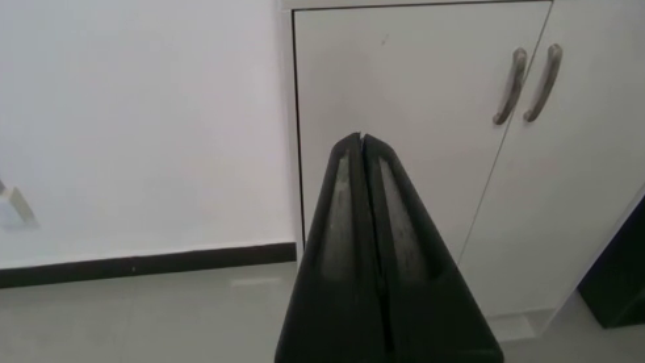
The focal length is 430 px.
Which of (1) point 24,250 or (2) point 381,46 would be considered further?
(1) point 24,250

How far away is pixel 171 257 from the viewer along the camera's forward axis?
102.7cm

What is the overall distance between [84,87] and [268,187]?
387 millimetres

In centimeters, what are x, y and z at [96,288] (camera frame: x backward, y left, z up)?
(-104.1, 54.0, -25.6)

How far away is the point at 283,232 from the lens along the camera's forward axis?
102.4 cm

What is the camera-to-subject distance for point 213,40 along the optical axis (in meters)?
0.682

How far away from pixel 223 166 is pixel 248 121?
0.121 meters

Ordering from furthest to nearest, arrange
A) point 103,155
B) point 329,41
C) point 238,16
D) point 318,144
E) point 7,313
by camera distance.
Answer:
point 7,313 → point 103,155 → point 238,16 → point 318,144 → point 329,41

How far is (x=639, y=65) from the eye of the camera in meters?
0.464

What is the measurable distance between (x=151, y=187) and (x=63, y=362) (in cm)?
42.7

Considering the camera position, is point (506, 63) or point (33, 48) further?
point (33, 48)

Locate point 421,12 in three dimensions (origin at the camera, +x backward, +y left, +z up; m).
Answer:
(-0.384, -0.089, 0.153)

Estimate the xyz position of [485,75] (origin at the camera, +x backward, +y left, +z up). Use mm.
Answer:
(-444, -170, 111)

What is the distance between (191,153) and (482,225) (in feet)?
1.775

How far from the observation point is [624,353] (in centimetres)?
94.2

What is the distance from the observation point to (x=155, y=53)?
0.687m

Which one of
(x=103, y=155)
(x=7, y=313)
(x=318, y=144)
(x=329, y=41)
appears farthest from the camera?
(x=7, y=313)

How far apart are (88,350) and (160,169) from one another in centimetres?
44.4

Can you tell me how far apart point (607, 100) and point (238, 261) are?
0.835m

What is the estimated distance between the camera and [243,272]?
1.065m

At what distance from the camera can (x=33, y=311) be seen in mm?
1006

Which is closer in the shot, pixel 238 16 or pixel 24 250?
pixel 238 16

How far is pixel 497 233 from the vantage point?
655mm
